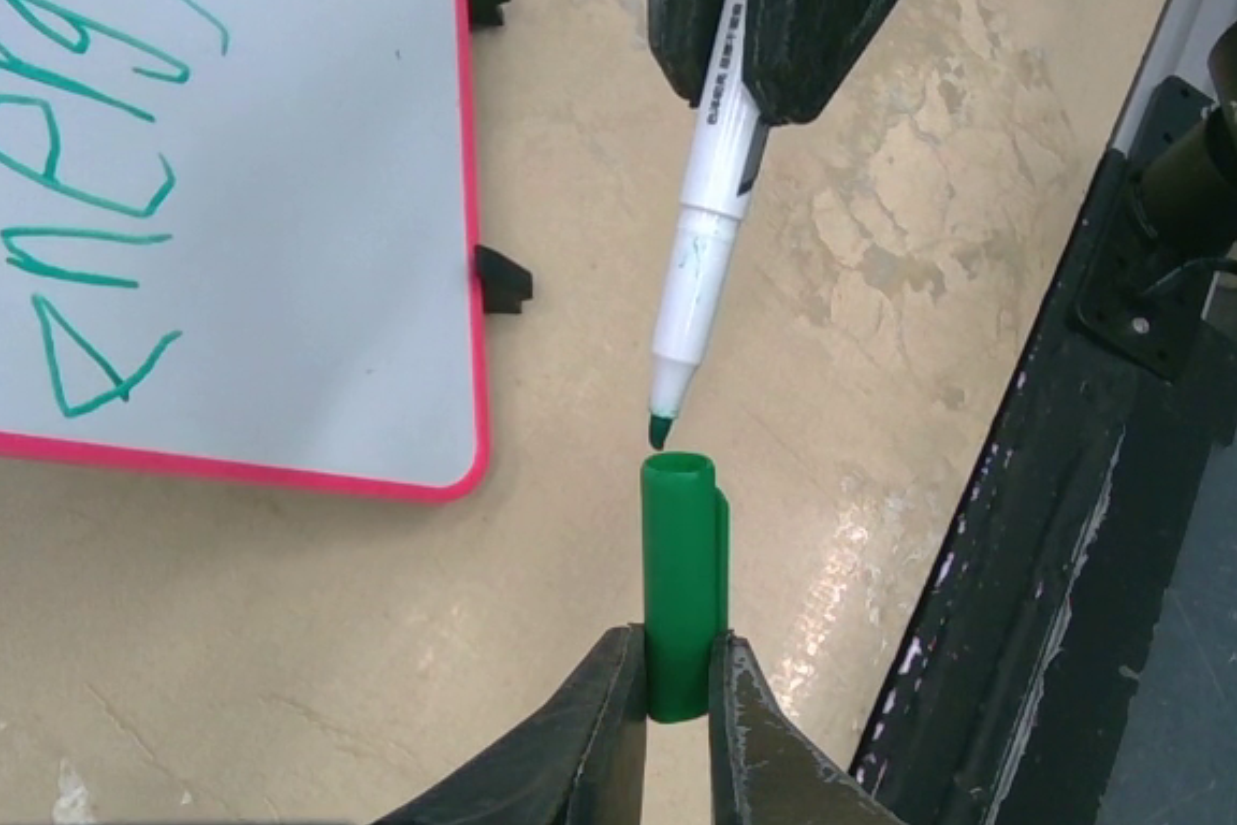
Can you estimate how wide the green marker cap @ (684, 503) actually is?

1.2 cm

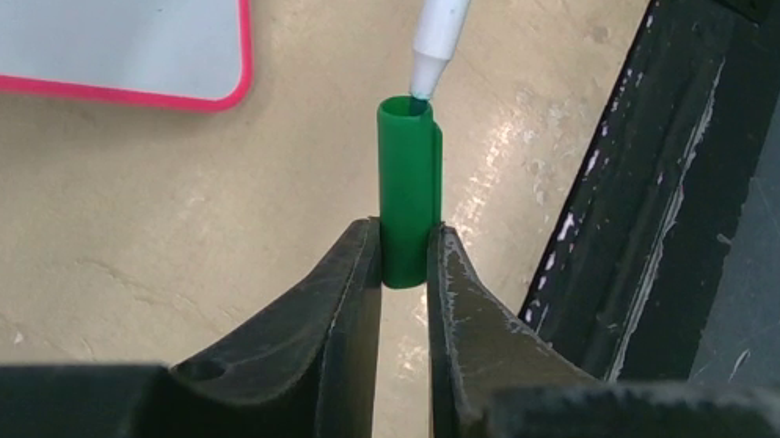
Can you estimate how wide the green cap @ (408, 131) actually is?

1.2 cm

